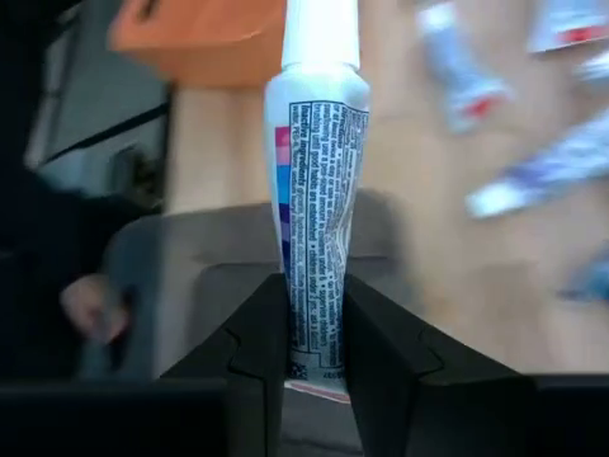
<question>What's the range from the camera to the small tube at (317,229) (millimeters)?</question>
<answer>88</answer>
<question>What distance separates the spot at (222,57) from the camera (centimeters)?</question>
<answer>33.7</answer>
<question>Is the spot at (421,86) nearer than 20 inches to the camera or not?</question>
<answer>yes</answer>
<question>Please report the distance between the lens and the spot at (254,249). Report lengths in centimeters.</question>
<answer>29.2</answer>
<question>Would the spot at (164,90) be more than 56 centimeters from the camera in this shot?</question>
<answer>no</answer>
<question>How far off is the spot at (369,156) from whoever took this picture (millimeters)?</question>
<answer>306</answer>
